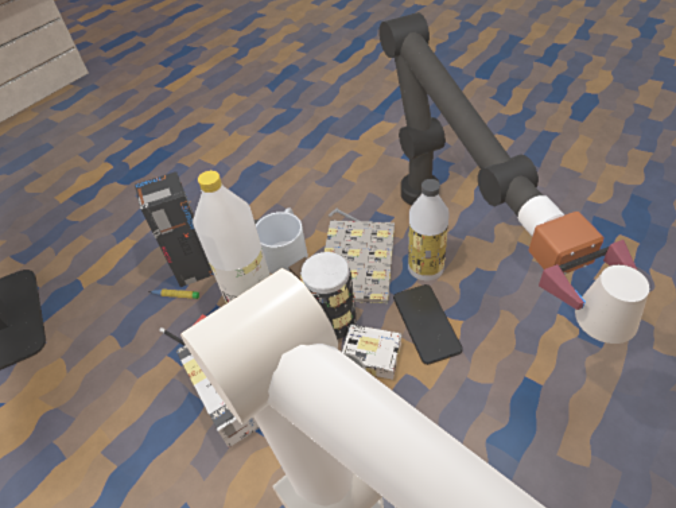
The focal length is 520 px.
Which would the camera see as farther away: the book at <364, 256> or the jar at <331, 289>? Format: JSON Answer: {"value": "book"}
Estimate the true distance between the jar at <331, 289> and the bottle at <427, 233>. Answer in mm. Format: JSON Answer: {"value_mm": 200}
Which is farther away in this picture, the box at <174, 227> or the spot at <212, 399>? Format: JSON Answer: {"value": "box at <174, 227>"}
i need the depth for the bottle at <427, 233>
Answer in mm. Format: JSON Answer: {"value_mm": 892}
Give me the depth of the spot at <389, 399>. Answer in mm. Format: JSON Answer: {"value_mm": 446}
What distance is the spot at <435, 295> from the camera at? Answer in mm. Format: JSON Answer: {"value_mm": 957}
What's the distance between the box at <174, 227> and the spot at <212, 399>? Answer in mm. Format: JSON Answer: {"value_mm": 307}
